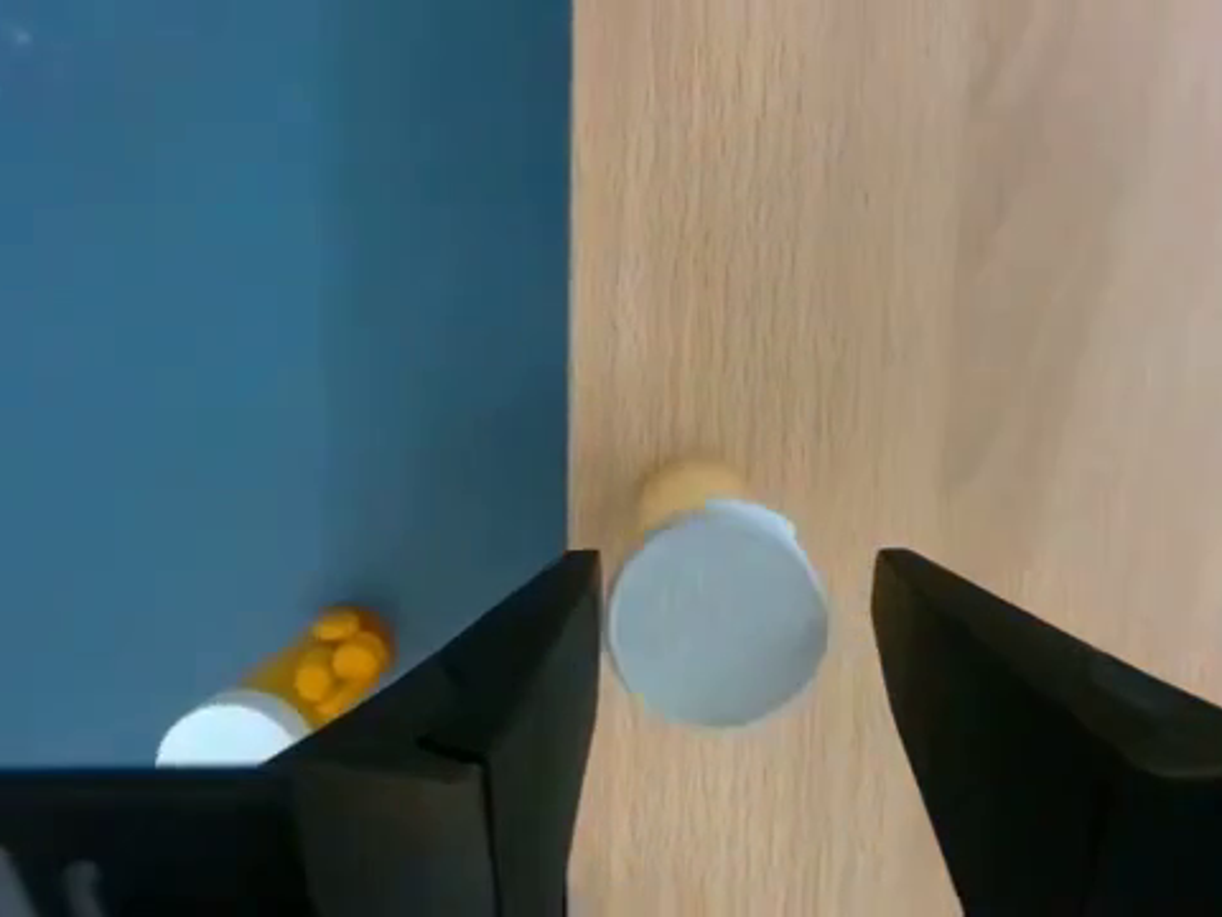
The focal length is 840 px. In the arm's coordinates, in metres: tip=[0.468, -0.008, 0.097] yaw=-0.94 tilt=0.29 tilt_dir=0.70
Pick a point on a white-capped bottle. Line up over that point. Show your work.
White-capped bottle: pixel (716, 612)
Going straight down, the gripper lands at: (759, 596)
Gap right in the image ≈ -0.006 m
Gap up in the image ≈ -0.001 m
Image right, in the arm's axes = (cos(yaw), sin(yaw)) = (cos(-0.94), sin(-0.94)) = (0.590, -0.808)
Image up, in the arm's axes = (-sin(yaw), cos(yaw)) = (0.808, 0.590)
Move = gap right * image right + gap up * image up = -0.006 * (0.590, -0.808) + (-0.001) * (0.808, 0.590) = (-0.004, 0.004) m
Goal = tip + move = (0.468, -0.008) + (-0.004, 0.004) = (0.464, -0.004) m
Length of the move = sqrt((-0.004)^2 + 0.004^2) = 0.006 m
Lined up to begin with (within 0.02 m)? 0.006 < 0.02, so yes
